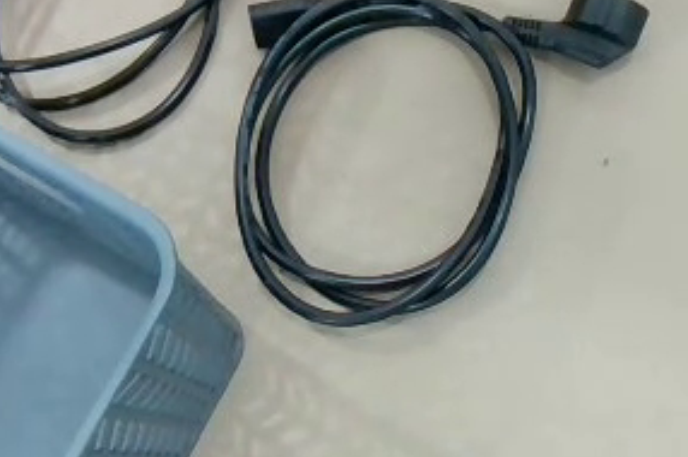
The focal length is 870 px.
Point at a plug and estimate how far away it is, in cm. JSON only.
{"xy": [600, 27], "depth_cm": 38.3}
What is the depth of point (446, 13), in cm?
40.7
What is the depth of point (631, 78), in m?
0.405
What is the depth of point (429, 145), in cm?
41.0
